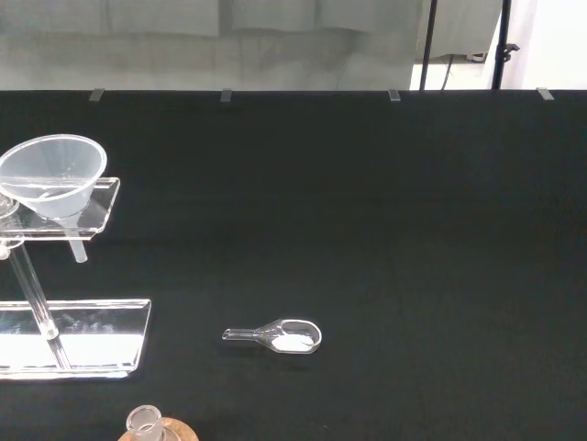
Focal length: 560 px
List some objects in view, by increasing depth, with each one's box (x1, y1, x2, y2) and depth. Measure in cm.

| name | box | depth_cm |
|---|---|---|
| clear plastic funnel | [0, 134, 106, 219] | 50.6 |
| clear acrylic funnel stand | [0, 177, 150, 379] | 60.7 |
| clear glass scoop | [222, 319, 322, 354] | 60.8 |
| black metal stand | [492, 0, 511, 90] | 129.1 |

